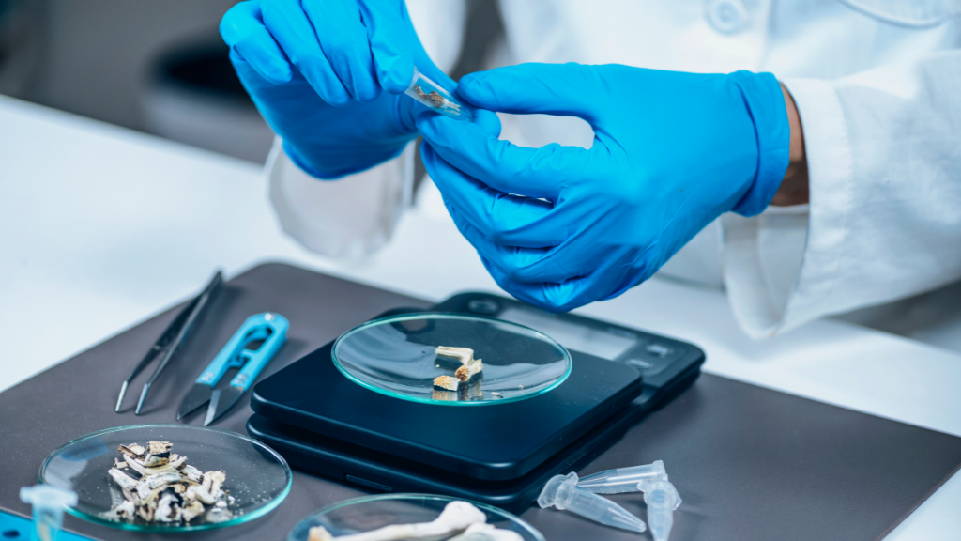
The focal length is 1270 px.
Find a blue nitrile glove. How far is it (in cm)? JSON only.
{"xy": [607, 182], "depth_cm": 52.8}
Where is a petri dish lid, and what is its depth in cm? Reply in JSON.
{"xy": [190, 441], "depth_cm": 48.6}
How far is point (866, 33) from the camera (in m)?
0.675
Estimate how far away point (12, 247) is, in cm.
68.7
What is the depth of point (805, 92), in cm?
60.3
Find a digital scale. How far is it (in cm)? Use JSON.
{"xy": [481, 431], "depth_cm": 47.6}
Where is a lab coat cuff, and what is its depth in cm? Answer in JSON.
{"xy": [817, 233], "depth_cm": 62.1}
